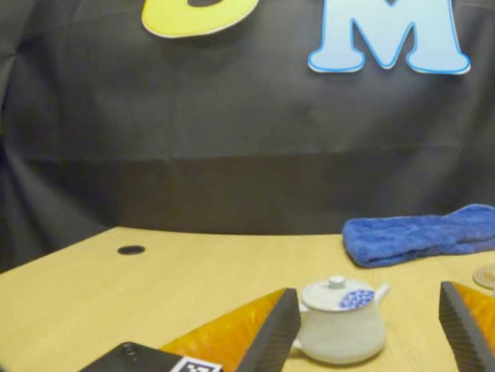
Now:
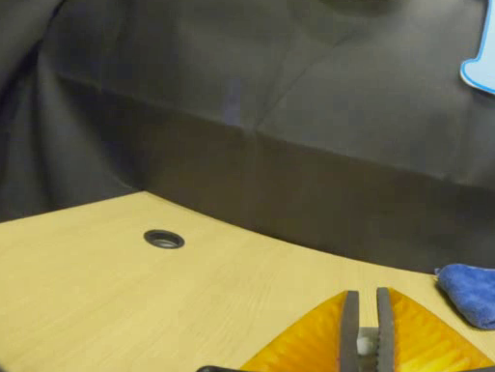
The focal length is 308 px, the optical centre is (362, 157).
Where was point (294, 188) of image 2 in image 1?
[213, 192]
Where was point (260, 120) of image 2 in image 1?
[172, 149]
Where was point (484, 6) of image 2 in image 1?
[321, 1]
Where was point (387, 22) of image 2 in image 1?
[245, 44]
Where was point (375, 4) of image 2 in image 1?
[228, 33]
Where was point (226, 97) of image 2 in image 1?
[144, 139]
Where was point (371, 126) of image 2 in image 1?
[250, 129]
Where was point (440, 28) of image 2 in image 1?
[288, 33]
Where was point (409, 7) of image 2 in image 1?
[260, 24]
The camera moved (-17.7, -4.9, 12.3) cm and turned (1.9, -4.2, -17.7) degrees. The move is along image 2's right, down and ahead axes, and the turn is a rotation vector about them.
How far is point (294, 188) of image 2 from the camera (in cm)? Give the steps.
In image 1: (213, 192)
Lens distortion: too large to triangulate
Estimated depth ~ 50.0 cm
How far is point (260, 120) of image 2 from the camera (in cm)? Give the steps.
In image 1: (172, 149)
Lens distortion: too large to triangulate
Estimated depth ~ 48.5 cm
